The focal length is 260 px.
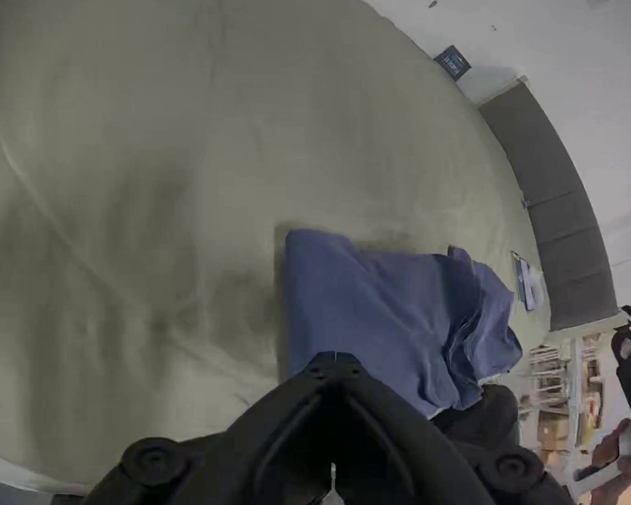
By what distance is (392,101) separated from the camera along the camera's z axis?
36.9 centimetres

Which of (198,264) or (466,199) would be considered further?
(466,199)

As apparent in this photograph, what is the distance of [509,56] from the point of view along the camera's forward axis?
2.525ft

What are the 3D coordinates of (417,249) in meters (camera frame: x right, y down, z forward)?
(0.115, -0.003, 0.281)

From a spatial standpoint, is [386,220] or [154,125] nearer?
[154,125]

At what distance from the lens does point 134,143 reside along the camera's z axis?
0.434 feet

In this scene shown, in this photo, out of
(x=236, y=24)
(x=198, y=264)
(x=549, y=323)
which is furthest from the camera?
(x=549, y=323)

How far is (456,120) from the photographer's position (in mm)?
597

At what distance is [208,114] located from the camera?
170 millimetres

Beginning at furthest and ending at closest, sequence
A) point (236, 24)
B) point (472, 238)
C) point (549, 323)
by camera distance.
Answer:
point (549, 323) → point (472, 238) → point (236, 24)

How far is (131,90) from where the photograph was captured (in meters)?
0.135

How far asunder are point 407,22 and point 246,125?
1078 mm

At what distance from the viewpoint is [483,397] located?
1.224 feet

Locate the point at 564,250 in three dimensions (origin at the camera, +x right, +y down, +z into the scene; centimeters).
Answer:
(88.7, -0.1, 64.8)

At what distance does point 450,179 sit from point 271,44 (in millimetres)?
361

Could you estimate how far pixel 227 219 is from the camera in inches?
6.31

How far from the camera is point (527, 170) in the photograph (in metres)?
0.795

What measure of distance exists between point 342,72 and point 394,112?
4.16 inches

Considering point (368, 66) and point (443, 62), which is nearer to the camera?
point (368, 66)

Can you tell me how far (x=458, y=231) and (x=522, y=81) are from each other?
3.969ft

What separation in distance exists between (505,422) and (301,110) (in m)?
0.558

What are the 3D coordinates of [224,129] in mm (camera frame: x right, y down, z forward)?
(-69, -91, 175)

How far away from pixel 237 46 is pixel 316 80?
0.326 ft
